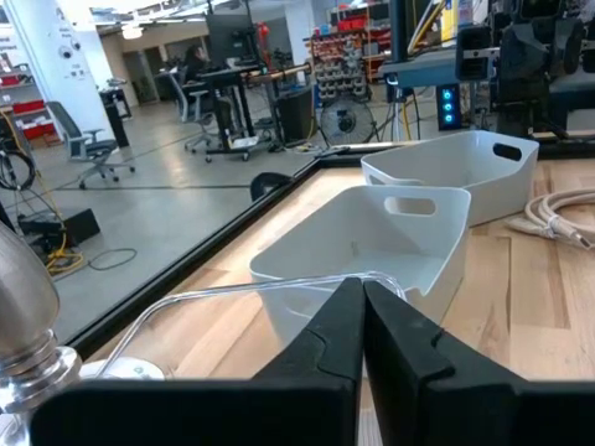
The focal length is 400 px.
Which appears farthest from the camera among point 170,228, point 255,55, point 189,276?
point 255,55

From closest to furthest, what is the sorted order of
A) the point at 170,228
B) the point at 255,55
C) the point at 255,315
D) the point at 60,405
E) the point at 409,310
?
the point at 60,405 → the point at 409,310 → the point at 255,315 → the point at 170,228 → the point at 255,55

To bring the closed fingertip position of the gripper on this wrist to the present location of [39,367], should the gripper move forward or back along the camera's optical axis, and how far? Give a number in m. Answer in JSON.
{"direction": "forward", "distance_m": 0.135}

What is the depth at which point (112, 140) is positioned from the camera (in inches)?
172.93

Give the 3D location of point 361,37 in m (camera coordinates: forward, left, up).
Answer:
(3.661, -0.592, 1.704)

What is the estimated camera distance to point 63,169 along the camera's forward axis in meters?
4.82

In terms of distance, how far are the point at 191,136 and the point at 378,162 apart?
15.814ft

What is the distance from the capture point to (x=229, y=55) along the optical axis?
12.134ft

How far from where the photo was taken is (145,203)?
3.49 meters

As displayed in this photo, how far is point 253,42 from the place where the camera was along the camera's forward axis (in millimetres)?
3663

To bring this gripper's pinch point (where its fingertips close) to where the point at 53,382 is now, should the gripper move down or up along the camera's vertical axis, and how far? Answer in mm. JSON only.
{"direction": "down", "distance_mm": 75}

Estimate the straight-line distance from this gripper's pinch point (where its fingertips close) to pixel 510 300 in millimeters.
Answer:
282

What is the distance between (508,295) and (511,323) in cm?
3.8

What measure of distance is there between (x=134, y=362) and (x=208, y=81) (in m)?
3.62

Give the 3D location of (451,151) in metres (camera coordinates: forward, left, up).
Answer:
(0.561, -0.221, 0.102)

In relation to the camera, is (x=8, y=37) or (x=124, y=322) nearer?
(x=124, y=322)

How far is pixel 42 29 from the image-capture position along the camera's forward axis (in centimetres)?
395.0

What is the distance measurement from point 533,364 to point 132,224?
323.0 cm

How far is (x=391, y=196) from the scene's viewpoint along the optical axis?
1.401 feet

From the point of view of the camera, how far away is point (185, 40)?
16.648ft

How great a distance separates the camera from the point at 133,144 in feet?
16.92

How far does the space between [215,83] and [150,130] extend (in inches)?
76.55

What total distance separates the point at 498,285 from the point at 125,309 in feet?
1.22

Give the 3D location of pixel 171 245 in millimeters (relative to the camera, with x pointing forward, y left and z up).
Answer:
(2617, 796, -147)

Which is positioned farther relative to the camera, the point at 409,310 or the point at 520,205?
the point at 520,205

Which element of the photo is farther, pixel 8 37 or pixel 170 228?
pixel 8 37

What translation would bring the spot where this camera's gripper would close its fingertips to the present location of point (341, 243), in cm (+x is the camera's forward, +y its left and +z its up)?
(31.9, -3.0, -0.2)
